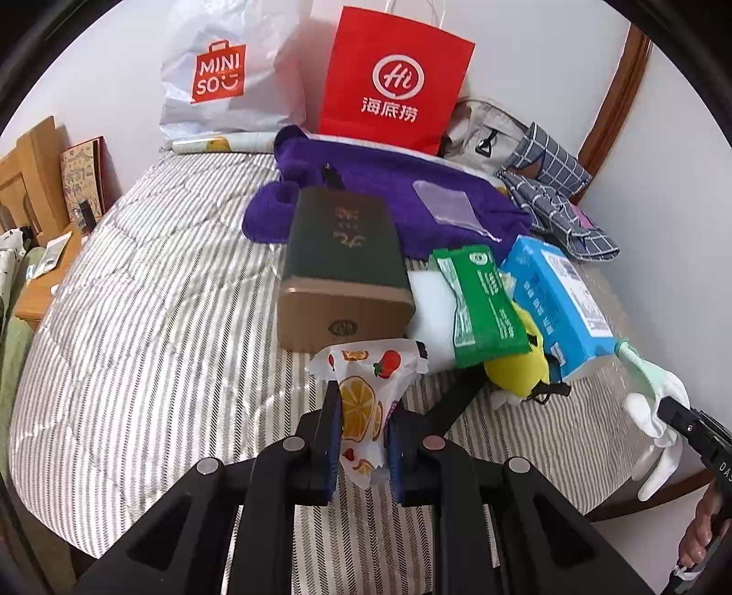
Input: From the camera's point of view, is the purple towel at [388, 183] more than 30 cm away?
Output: yes
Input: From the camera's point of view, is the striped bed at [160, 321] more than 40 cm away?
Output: no
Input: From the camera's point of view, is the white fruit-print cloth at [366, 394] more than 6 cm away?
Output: yes
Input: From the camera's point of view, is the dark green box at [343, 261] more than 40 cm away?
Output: no
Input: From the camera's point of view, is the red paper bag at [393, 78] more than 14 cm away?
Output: yes
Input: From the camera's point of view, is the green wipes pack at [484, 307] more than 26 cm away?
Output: no
